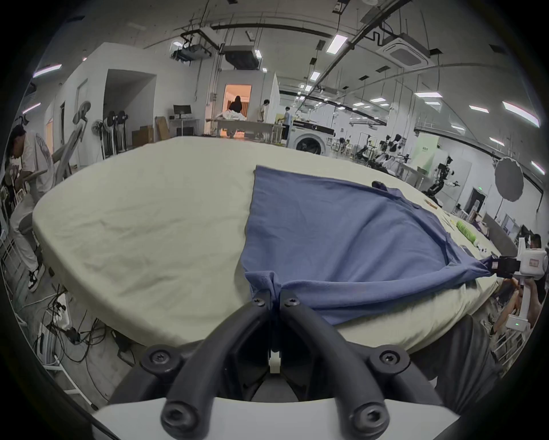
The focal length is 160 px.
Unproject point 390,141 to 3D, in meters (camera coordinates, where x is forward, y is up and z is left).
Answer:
(4.256, 2.737, -3.989)

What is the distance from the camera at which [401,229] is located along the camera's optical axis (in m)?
0.313

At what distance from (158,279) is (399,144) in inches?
226.67

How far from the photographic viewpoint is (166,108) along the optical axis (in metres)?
3.783

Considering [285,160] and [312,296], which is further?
[285,160]

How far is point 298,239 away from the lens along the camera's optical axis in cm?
22.9

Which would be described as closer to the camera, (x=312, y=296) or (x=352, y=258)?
(x=312, y=296)

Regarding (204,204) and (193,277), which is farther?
(204,204)

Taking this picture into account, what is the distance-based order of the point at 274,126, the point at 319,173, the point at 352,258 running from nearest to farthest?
the point at 352,258 → the point at 319,173 → the point at 274,126

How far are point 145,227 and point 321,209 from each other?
31.4 cm

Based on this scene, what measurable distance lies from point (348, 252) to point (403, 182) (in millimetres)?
1348

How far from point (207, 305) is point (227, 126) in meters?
2.260

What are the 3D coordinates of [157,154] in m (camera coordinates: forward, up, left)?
(0.524, 0.273, 0.488)

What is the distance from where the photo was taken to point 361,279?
18.3 cm

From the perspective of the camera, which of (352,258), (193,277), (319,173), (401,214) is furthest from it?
(319,173)

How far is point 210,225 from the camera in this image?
0.221 m

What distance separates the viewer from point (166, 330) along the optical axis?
0.314ft

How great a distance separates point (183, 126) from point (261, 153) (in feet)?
19.535

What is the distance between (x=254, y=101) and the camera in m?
5.495

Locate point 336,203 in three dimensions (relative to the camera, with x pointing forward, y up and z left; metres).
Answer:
(0.356, 0.038, -0.142)

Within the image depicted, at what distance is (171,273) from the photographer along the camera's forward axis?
14.4 centimetres

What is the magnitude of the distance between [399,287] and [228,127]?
231.4 cm

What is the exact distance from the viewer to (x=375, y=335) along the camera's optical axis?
0.405 feet
